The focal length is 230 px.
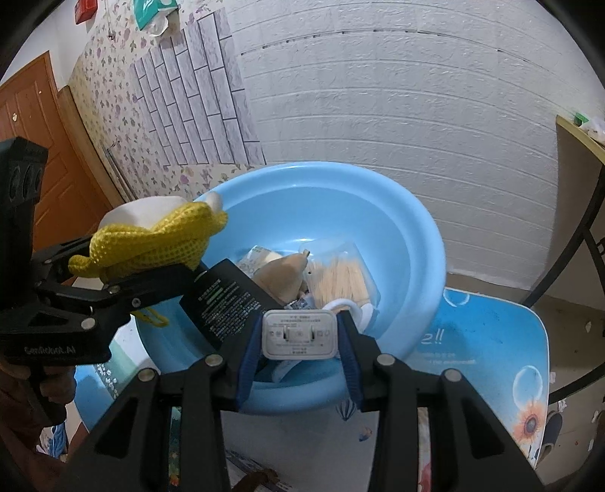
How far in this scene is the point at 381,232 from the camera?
8.45 inches

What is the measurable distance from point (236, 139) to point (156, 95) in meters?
0.47

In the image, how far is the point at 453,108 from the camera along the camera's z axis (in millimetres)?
376

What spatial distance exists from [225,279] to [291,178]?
14.7 cm

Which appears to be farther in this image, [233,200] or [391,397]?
[233,200]

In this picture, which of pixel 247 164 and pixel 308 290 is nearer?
pixel 308 290

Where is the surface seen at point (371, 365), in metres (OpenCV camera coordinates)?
(0.026, 0.040, 0.076)

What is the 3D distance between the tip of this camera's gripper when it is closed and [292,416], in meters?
0.10

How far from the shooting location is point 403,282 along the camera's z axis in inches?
6.44

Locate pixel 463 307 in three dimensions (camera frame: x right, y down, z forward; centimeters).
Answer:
(17.3, 5.5, 19.8)

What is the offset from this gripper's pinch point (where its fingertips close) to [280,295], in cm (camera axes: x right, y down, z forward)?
(-1.8, -0.3, 6.3)

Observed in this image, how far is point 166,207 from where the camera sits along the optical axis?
0.377ft

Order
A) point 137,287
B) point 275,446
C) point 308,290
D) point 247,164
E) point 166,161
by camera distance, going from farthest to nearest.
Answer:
1. point 166,161
2. point 247,164
3. point 308,290
4. point 275,446
5. point 137,287

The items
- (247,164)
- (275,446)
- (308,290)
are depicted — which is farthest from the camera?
(247,164)

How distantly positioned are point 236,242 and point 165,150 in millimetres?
992

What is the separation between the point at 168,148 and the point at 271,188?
0.95 metres

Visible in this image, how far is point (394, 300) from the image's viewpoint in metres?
0.17

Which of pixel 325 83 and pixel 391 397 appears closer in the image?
pixel 391 397

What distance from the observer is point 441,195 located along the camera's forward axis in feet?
1.84

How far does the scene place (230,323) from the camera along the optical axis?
0.16m

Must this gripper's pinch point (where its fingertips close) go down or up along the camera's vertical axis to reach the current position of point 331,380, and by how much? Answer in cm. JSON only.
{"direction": "down", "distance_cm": 2.2}

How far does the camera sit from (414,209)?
172 mm

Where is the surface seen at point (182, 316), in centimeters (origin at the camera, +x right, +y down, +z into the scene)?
(-9.9, 5.2, 17.5)

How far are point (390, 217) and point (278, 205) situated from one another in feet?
0.44

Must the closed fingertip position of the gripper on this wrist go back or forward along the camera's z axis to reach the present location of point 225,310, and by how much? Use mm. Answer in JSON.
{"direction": "forward", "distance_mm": 40}

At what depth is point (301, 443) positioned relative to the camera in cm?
14.2

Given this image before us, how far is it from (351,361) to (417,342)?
0.141 feet
